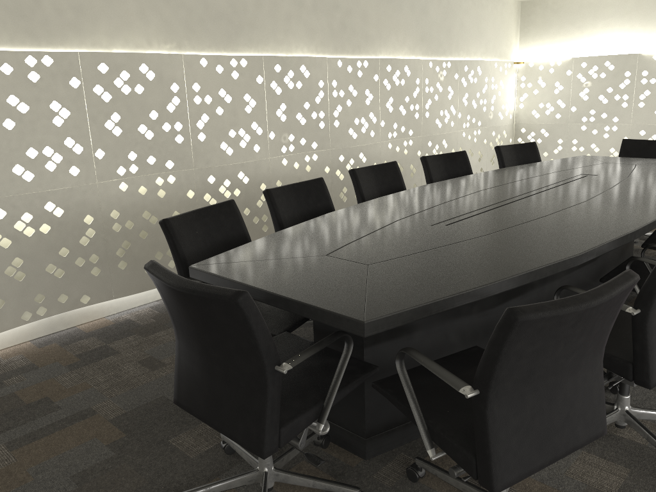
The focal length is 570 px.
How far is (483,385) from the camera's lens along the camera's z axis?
1.21 m

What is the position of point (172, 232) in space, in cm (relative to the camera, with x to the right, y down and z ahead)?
(-56, -5, 204)

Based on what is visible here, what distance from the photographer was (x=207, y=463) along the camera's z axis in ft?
6.20

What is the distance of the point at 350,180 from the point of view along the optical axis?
4.43m

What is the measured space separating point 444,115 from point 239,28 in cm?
235

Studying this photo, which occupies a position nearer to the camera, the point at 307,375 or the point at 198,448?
the point at 307,375

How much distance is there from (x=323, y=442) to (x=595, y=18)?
17.8ft

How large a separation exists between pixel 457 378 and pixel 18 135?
2379 mm

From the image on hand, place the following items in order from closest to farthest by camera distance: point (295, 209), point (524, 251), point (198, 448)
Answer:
point (524, 251), point (198, 448), point (295, 209)

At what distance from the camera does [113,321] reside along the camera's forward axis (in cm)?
313

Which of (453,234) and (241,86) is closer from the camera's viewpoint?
(453,234)

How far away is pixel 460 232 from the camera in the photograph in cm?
210

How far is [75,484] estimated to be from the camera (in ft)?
5.94

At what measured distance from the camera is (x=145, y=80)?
10.1ft

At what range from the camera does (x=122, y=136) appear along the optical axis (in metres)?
3.04

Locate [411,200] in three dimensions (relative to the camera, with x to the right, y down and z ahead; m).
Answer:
(0.40, -0.22, 2.74)

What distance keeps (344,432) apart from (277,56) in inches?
103

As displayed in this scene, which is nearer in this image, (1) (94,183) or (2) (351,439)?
(2) (351,439)

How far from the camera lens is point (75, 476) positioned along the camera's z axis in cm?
185

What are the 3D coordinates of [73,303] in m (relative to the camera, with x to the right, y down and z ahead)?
(-1.35, 0.31, 3.01)

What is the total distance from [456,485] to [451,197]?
58.1 inches

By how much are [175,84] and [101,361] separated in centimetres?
161

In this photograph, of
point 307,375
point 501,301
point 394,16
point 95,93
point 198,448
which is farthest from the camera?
point 394,16
